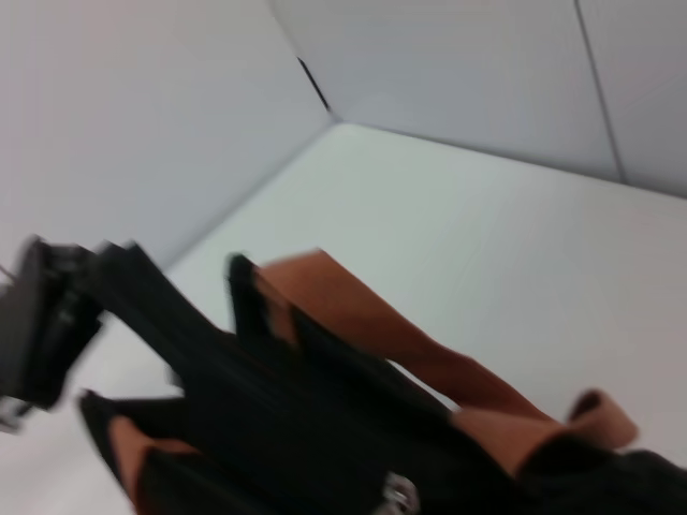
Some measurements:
> Is pixel x=203, y=151 or is pixel x=495, y=335 the farther one from the camera? Answer in JSON.
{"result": "pixel x=203, y=151"}
> Can you measure pixel x=363, y=230 to pixel x=517, y=343, in millimeters? A rough figure will do. Answer in JSON.
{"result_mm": 242}
> how far away is pixel x=637, y=68 from the camera in this shot
Give it in millimeters. A rough figure will do. Answer in JSON.
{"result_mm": 434}
